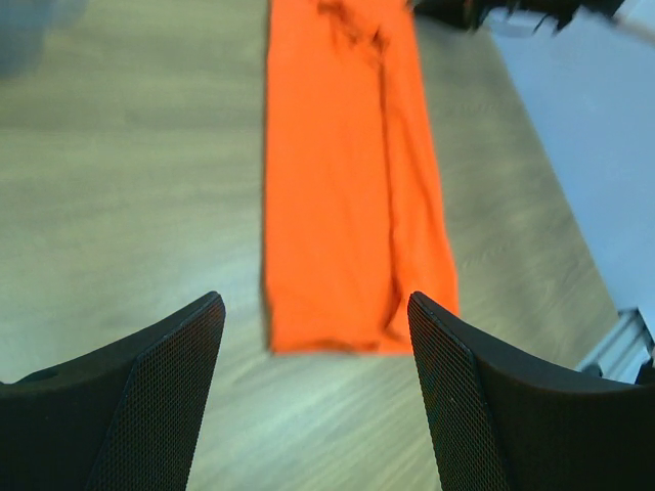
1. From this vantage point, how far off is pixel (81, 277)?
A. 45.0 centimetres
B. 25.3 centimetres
B. 25.3 centimetres
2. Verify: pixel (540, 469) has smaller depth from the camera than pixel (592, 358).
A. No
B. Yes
B. Yes
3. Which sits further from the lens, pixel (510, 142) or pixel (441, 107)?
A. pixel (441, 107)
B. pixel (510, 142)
B. pixel (510, 142)
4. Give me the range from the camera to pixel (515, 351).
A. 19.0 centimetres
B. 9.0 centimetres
B. 9.0 centimetres
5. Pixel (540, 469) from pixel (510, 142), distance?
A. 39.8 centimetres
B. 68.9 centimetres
B. 68.9 centimetres
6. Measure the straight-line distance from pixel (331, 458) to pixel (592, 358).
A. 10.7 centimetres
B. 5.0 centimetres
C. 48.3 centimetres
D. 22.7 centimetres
C. 48.3 centimetres
